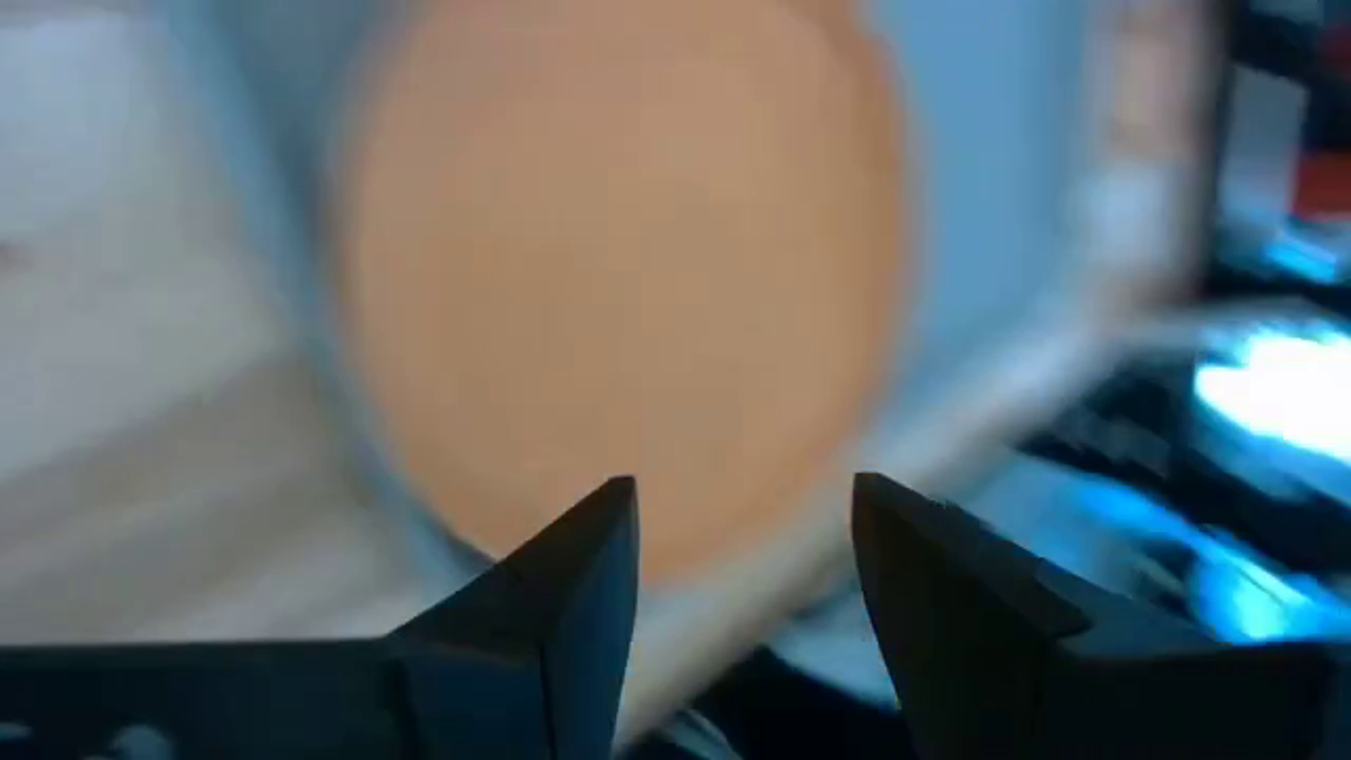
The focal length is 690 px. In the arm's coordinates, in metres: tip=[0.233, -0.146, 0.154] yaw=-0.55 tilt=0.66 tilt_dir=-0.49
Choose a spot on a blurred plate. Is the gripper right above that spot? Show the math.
Blurred plate: pixel (613, 296)
Spot straight below the gripper: (423, 332)
Error right in the image ≈ 0.075 m
Error up in the image ≈ 0.004 m
Image right, in the arm's axes = (cos(yaw), sin(yaw)) = (cos(-0.55), sin(-0.55)) = (0.853, -0.523)
Image up, in the arm's axes = (-sin(yaw), cos(yaw)) = (0.523, 0.853)
Move = error right * image right + error up * image up = 0.075 * (0.853, -0.523) + 0.004 * (0.523, 0.853) = (0.066, -0.036) m
Target = tip + move = (0.233, -0.146) + (0.066, -0.036) = (0.299, -0.182) m
Length of the move = sqrt(0.066^2 + (-0.036)^2) = 0.075 m
Lined up (within 0.02 m)? 0.075 >= 0.02, so no
